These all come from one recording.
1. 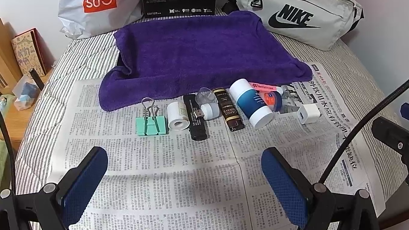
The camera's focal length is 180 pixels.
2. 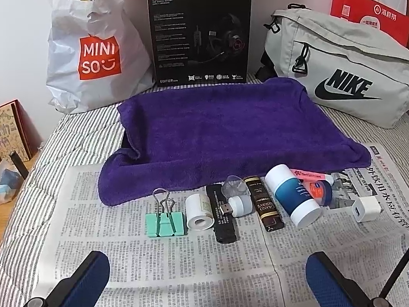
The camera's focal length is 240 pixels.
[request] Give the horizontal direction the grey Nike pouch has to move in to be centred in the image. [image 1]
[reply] left
